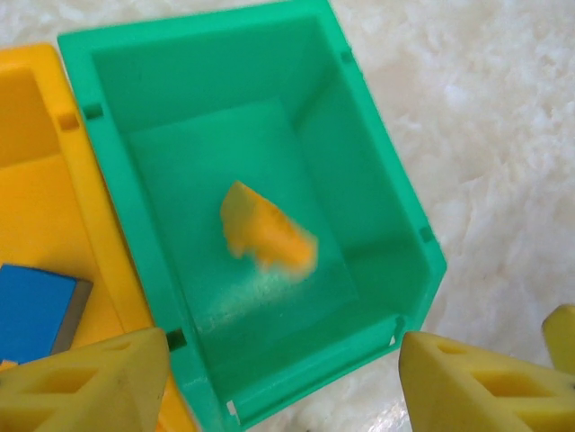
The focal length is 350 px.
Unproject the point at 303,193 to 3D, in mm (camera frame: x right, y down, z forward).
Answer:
(14, -16, 227)

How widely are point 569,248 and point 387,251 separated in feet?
0.639

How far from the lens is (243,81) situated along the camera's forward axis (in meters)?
0.194

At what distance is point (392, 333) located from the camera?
0.185 meters

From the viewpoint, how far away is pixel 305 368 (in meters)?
0.166

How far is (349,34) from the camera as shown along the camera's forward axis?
26.3cm

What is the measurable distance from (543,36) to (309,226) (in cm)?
28.4

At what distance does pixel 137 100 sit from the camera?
174mm

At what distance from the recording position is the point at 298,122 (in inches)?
8.73

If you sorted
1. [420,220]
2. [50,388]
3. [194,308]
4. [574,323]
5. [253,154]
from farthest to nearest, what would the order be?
[253,154] > [194,308] > [420,220] > [574,323] > [50,388]

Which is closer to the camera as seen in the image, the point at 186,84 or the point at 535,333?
the point at 186,84

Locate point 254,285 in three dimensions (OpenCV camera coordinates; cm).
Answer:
(-1.6, 3.9, 20.9)

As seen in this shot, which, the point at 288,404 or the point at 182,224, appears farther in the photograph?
the point at 182,224

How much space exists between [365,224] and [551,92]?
0.243 meters

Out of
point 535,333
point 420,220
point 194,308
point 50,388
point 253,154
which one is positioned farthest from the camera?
point 535,333

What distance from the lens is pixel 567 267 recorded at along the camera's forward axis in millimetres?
269

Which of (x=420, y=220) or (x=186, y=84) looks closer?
(x=420, y=220)

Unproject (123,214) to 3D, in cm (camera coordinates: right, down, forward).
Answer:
(-5.7, -0.2, 12.6)

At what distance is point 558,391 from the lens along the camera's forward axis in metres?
0.062

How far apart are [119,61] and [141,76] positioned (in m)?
0.014

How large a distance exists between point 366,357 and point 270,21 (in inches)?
6.74

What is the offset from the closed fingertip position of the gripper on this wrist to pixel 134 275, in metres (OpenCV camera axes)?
(-0.053, -0.014, 0.032)

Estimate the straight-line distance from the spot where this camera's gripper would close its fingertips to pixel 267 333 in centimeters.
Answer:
11.7

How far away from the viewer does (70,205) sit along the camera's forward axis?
194mm

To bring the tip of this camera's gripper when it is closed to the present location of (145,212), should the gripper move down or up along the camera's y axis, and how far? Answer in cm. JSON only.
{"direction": "up", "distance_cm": 3.7}

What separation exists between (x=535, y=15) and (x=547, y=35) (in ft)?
0.068

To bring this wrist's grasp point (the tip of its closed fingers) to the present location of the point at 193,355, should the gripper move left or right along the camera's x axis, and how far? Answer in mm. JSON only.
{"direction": "left", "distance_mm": 31}
